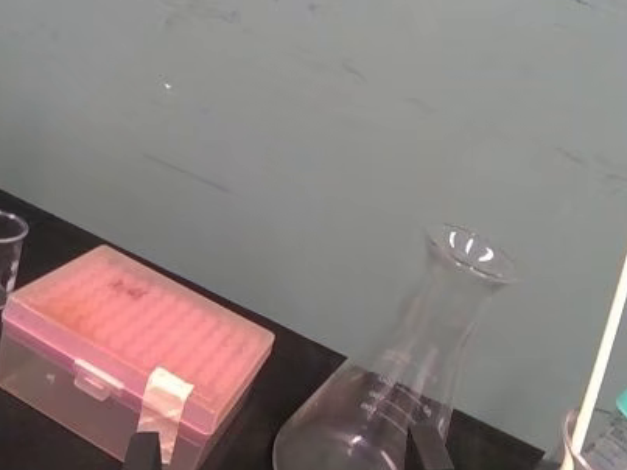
(1) What is the distance between the camera and pixel column 184, row 439? Tell me briefly.
Solution: About 27 cm.
(2) Need to know if pixel column 21, row 95 is further from the camera than pixel column 486, row 122.
Solution: Yep.
(3) Which has the larger distance to the camera, pixel column 567, row 129 or pixel column 5, row 332? Answer in a sentence.
Solution: That's pixel column 567, row 129.
(4) Estimate the distance from the camera to pixel column 531, row 100. Tell me briefly.
Solution: About 60 cm from the camera.
(5) Please report the distance between the lens and pixel column 330, row 189. Tell me briefly.
Solution: 67 cm from the camera.
(6) Compute the norm of the vector from pixel column 5, row 332 to pixel column 330, row 189. Answer in a sentence.
Solution: It's about 44 cm.
